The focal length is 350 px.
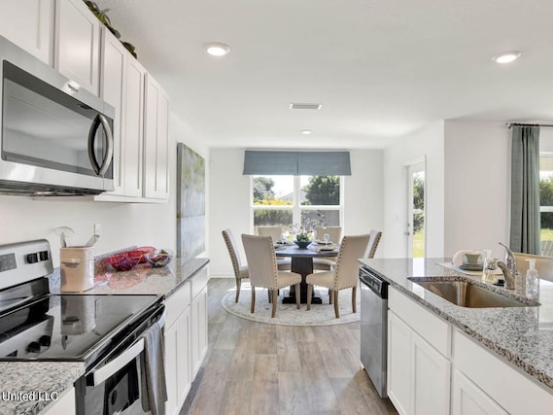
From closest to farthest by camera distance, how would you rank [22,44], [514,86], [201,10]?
[22,44], [201,10], [514,86]

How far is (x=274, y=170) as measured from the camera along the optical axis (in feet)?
20.8

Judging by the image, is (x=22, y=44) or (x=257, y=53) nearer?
(x=22, y=44)

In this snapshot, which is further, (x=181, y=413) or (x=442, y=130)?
(x=442, y=130)

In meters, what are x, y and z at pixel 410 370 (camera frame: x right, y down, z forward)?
(0.71, 0.87, 1.87)

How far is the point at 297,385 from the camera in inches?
102

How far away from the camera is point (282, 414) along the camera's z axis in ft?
7.36

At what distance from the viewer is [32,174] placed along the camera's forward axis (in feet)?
3.72

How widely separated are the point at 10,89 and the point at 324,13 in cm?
152

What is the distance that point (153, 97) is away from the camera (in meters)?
2.42

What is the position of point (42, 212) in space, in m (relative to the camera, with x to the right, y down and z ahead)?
(-1.17, 0.02, 1.79)

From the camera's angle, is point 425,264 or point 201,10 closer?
point 201,10

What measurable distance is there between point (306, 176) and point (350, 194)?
88 cm

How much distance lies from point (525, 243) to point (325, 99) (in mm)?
3066

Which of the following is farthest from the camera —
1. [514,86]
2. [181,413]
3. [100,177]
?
[514,86]

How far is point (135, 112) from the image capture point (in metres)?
2.13

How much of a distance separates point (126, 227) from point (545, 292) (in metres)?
2.80

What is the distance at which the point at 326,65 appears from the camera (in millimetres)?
2622

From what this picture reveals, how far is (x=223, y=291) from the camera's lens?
5.36 m

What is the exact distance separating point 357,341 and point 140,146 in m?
2.62

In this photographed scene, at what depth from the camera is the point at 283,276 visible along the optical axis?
13.9ft

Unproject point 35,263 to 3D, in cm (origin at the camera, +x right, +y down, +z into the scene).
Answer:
(-110, 26, 164)

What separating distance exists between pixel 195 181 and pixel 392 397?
3.76 meters
